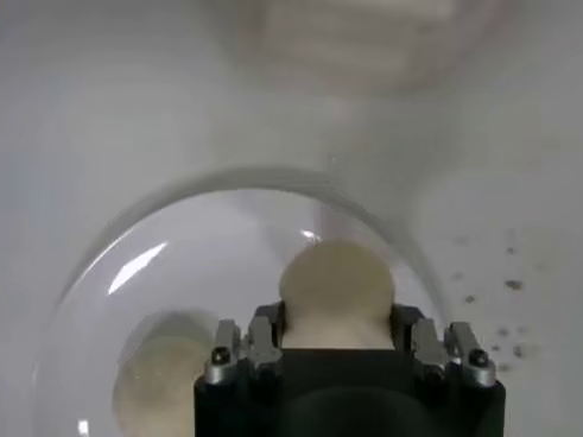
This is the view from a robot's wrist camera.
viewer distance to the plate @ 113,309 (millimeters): 332
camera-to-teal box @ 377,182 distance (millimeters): Not in view.
